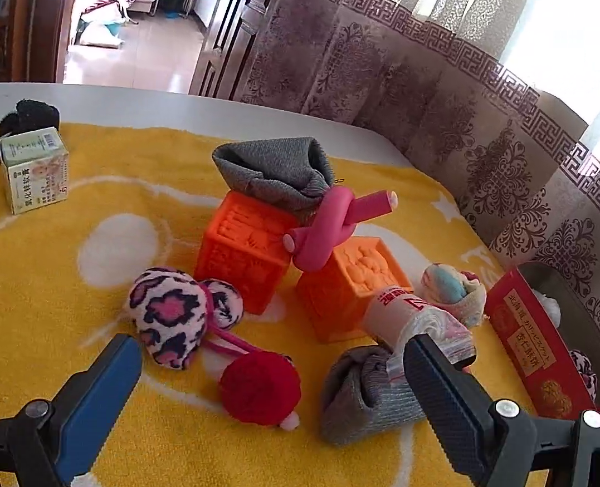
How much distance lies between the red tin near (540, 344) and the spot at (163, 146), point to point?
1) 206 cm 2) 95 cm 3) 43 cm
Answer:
3) 43 cm
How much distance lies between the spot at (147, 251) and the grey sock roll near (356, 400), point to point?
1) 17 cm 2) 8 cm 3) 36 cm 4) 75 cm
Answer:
1) 17 cm
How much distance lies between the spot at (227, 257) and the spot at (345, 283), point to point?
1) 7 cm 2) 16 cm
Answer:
1) 7 cm
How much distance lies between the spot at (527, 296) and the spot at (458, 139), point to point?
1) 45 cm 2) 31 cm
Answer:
2) 31 cm
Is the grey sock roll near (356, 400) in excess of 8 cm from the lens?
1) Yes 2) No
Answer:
1) Yes
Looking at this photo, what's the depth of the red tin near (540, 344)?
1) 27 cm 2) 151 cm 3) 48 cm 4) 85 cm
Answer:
1) 27 cm
